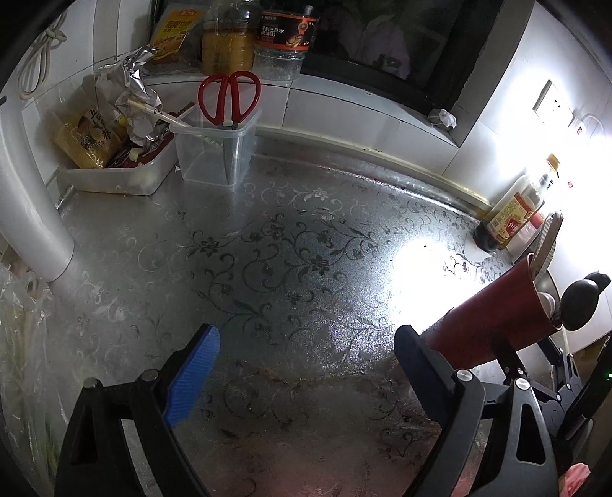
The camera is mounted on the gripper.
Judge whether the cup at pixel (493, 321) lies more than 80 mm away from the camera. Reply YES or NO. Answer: YES
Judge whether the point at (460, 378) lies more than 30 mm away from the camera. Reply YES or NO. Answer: YES
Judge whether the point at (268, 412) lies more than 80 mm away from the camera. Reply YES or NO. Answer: YES
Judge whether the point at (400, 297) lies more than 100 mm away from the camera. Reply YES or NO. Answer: YES
